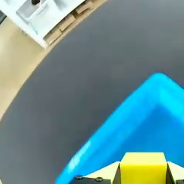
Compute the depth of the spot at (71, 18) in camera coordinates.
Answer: Approx. 1398 millimetres.
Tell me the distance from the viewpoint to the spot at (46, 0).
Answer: Approx. 1134 millimetres.
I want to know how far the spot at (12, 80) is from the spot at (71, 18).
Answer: Approx. 869 millimetres.
